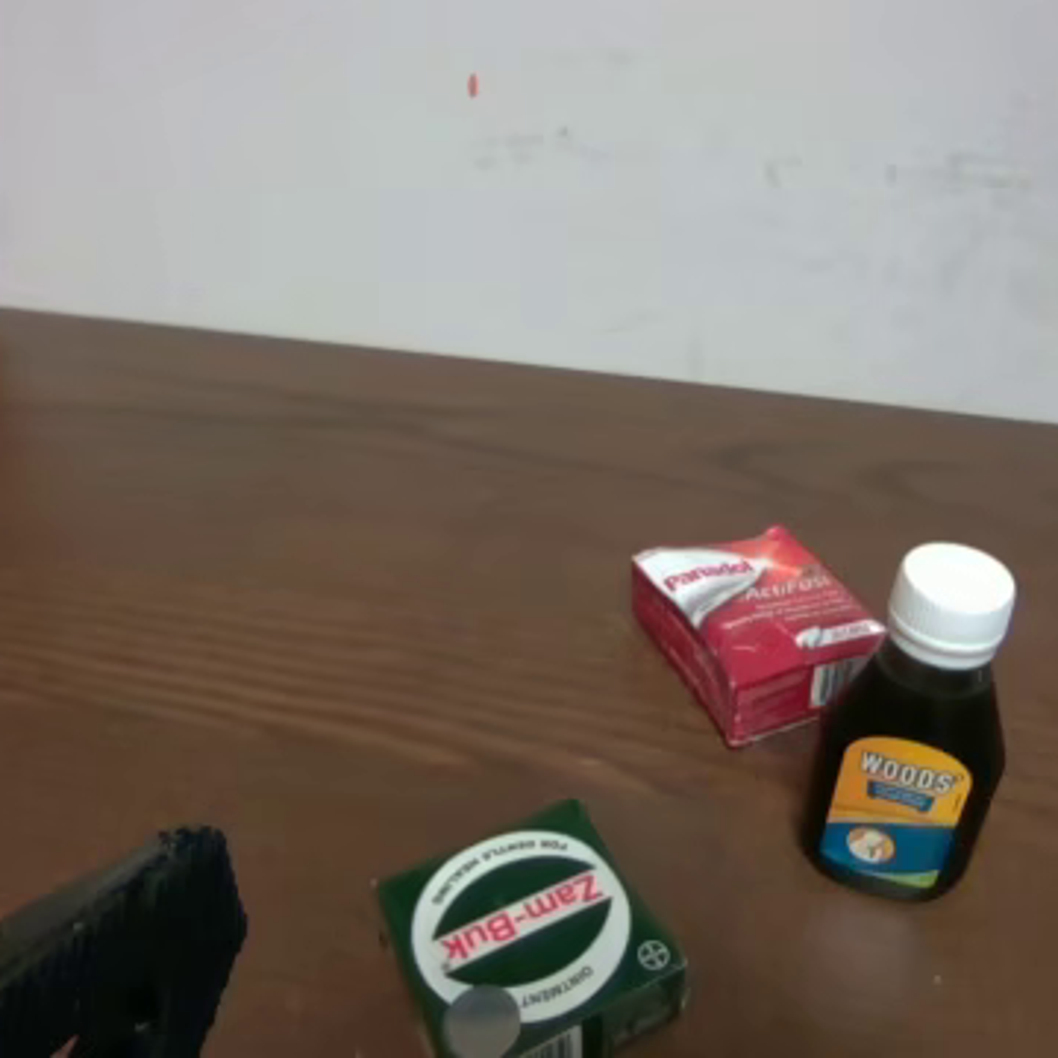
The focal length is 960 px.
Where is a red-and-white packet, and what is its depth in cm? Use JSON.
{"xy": [762, 630], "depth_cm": 34.3}
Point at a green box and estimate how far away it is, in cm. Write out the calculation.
Position in the image: (521, 924)
Opposite edges: (418, 1001), (641, 903)
Span in the image = √((641 − 418)² + (1001 − 903)²) = 244 px
True span ≈ 6.0 cm
Distance from the camera = focal length × true span ÷ span in the image = 960 × 6.0 ÷ 244 = 23.6 cm
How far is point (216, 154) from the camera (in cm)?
57.8
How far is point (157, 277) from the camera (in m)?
0.63
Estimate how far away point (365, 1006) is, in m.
0.25
